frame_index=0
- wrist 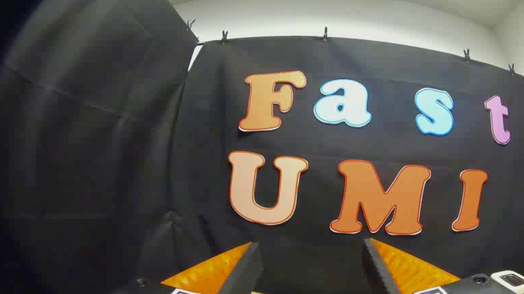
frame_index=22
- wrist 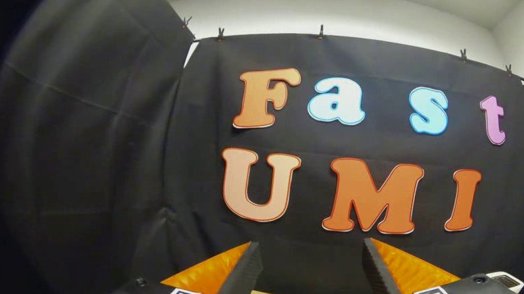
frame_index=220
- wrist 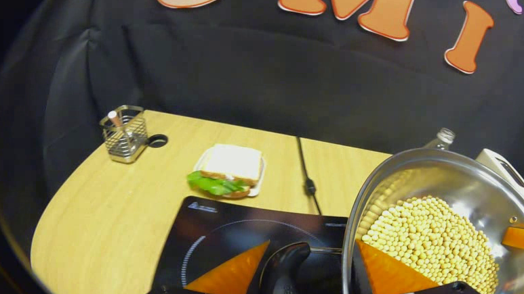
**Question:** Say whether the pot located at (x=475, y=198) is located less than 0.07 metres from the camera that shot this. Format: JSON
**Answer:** {"value": false}

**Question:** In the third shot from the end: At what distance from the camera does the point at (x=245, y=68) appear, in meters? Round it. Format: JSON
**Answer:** {"value_m": 1.08}

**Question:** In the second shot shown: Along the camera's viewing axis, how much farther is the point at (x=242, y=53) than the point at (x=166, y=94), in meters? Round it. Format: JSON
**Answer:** {"value_m": 0.17}

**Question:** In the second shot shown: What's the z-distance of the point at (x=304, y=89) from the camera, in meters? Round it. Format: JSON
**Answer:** {"value_m": 0.90}

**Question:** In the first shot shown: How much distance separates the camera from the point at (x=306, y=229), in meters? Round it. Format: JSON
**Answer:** {"value_m": 0.72}

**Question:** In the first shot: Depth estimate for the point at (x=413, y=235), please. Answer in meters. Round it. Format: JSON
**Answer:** {"value_m": 0.57}

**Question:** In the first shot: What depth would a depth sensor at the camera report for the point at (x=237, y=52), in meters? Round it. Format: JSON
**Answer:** {"value_m": 1.18}

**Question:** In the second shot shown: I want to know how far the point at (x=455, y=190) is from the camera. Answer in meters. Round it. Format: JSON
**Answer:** {"value_m": 0.55}

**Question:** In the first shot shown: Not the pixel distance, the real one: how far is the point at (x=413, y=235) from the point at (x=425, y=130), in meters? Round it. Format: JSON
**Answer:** {"value_m": 0.46}

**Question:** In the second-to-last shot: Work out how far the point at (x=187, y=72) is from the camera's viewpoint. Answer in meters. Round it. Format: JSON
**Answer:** {"value_m": 1.10}

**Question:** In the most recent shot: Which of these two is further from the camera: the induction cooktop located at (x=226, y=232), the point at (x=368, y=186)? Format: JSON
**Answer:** {"value": "induction cooktop located at (x=226, y=232)"}

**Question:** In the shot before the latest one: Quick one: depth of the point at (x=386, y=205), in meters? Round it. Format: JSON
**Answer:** {"value_m": 0.64}

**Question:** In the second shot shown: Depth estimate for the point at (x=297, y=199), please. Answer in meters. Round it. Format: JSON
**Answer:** {"value_m": 0.76}

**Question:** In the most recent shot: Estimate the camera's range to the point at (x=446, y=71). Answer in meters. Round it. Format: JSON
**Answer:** {"value_m": 0.40}

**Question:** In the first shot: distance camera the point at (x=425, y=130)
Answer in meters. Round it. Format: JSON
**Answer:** {"value_m": 0.66}

